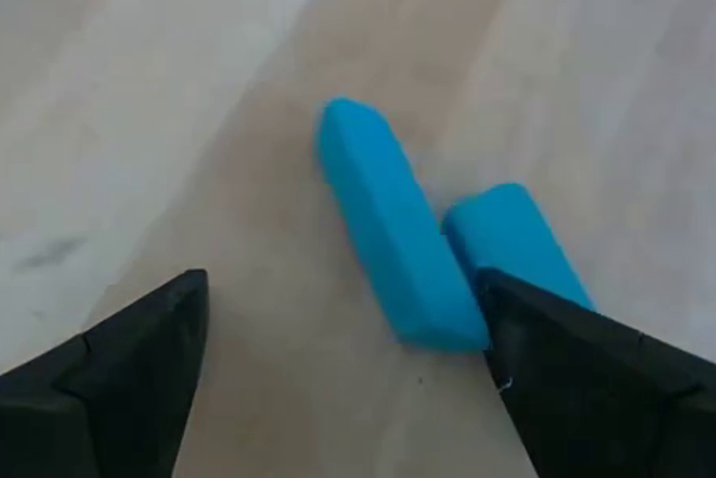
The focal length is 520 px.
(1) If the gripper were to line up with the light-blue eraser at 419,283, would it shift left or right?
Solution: right
